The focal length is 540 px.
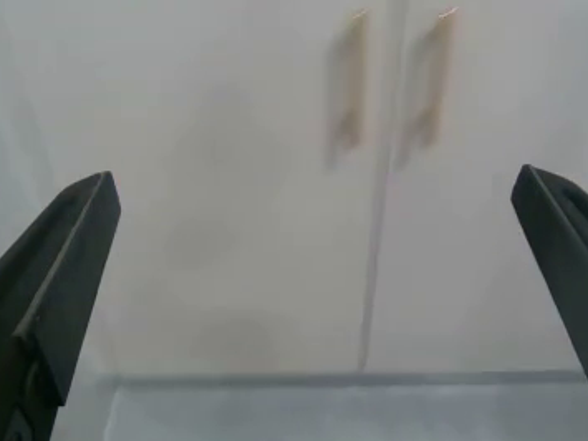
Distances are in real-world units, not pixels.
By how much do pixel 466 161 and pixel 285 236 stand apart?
0.24m

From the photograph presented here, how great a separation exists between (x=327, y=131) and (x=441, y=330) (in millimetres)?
407

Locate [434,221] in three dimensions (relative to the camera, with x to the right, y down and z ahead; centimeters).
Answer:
(17.8, 0.0, 68.8)

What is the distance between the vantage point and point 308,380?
3.288ft

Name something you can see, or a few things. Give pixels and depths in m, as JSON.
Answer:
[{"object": "cabinet doors", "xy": [249, 222], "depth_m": 0.687}]

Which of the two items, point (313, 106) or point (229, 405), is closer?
point (313, 106)

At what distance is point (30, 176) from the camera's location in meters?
0.64

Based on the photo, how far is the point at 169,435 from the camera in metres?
0.94

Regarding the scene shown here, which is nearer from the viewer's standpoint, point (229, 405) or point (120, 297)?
point (120, 297)

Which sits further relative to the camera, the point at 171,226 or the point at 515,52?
the point at 171,226

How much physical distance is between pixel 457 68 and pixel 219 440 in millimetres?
724

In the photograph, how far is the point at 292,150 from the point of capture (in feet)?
2.01

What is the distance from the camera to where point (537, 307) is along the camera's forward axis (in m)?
0.80

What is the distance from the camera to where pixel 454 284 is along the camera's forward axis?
768mm

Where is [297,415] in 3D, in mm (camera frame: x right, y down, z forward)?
(6, 347, 971)

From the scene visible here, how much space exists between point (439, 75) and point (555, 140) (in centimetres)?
16.6

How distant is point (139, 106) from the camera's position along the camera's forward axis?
57.7 cm

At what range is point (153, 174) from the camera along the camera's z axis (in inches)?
25.09
